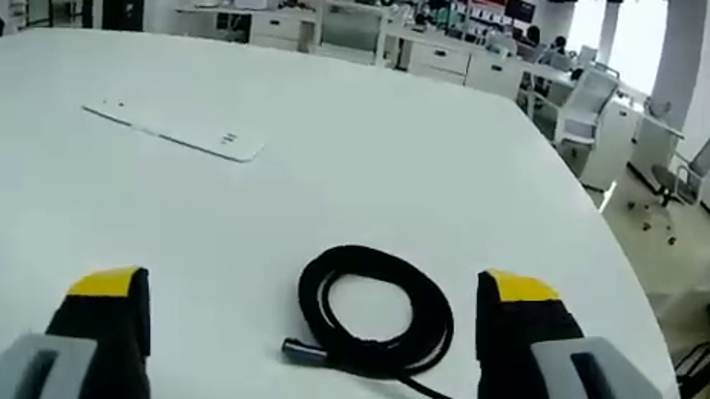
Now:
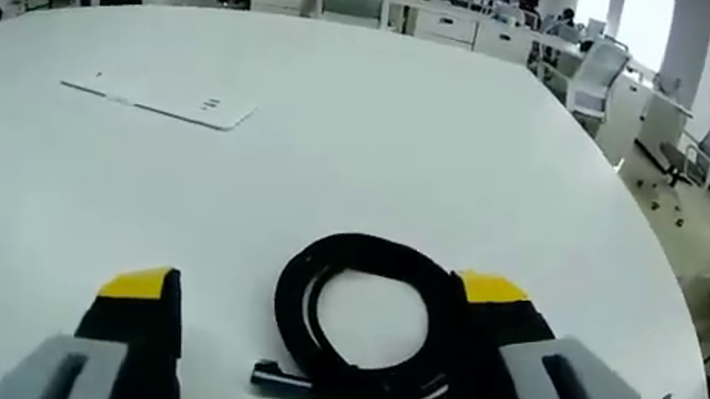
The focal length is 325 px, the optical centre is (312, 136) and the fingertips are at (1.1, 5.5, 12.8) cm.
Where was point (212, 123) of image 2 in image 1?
[229, 155]
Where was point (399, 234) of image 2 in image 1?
[391, 248]
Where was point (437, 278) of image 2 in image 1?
[421, 280]
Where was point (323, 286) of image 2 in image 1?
[332, 284]
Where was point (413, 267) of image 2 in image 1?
[403, 274]
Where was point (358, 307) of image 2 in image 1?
[359, 301]
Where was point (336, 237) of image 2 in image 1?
[342, 247]
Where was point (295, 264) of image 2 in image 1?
[311, 268]
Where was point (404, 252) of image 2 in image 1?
[396, 262]
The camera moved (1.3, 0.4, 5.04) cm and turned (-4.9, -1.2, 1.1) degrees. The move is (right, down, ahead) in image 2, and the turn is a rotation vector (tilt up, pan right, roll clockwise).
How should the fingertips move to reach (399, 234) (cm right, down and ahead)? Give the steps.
Match in image 1: (391, 248)
Lens distortion: too large to triangulate
Estimated depth ~ 18.8 cm
Right of the camera ~ 5.4 cm
Down from the camera ~ 6.0 cm
Offset = (right, down, depth) - fingertips = (5.4, 6.0, 18.8) - (1.1, 5.5, 12.8) = (4.3, 0.5, 6.0) cm
Between the fingers? no
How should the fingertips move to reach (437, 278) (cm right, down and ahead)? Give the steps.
Match in image 1: (421, 280)
Lens distortion: large, but it mostly cancels out here
With the camera's turn undone = (421, 280) rotated by (4.9, 1.2, -1.1) degrees = (427, 247)
Shift in y = 247 - 278 = -31 px
Pixels from centre = 247 - 136 = 111 px
Depth = (focal length * move down - pixels from centre * move ahead) / shift = (325 * 0.4 - 111 * 5.04) / (-31) = (130 - 559.44) / (-31) = -429.44 / (-31) = 13.9 cm
Right of the camera ~ 6.1 cm
Down from the camera ~ 7.0 cm
Offset = (right, down, depth) - fingertips = (6.1, 7.0, 13.9) - (1.1, 5.5, 12.8) = (5.0, 1.5, 1.1) cm
Between the fingers? maybe
